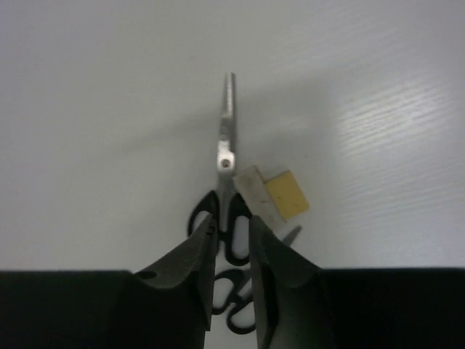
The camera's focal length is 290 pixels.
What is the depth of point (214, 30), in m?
0.224
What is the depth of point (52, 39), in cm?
26.3
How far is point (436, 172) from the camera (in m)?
0.200
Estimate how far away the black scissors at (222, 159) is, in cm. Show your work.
Physical size ~ 14.1 cm
Edges: (218, 242), (228, 73)
Apparent size = sqrt((228 - 218)**2 + (242 - 73)**2) = 169 px
Depth = focal length * physical size / apparent size = 290 * 14.1 / 169 = 24.2 cm
